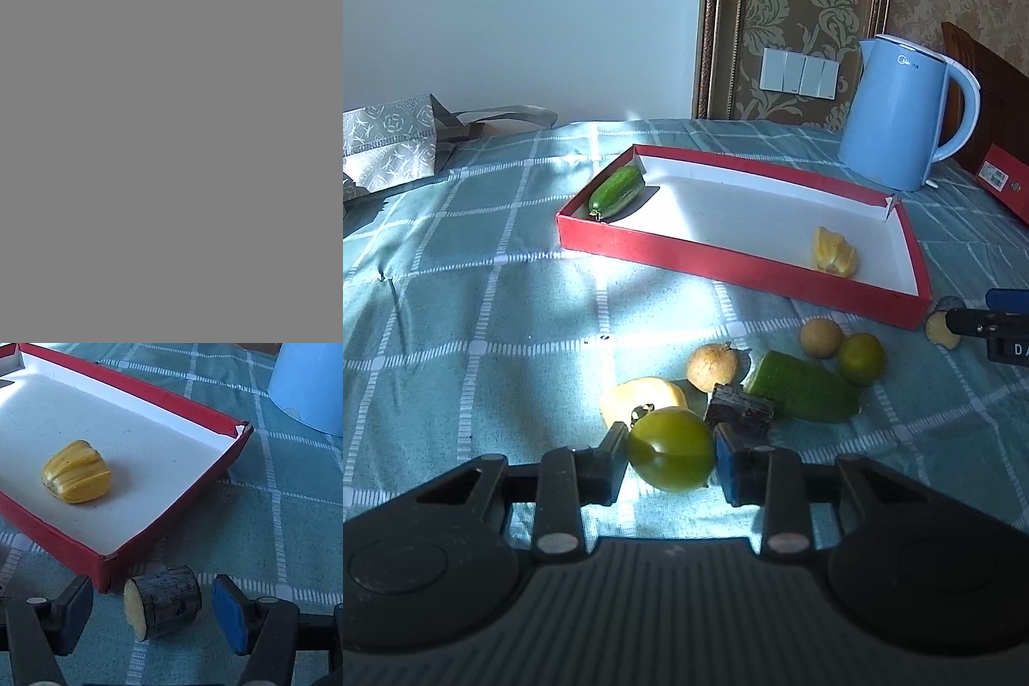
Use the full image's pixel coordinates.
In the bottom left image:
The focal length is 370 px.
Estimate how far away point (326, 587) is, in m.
0.237
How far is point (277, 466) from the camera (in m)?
0.340
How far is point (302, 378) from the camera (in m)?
0.404
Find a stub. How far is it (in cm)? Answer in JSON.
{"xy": [163, 600], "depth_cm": 18.1}
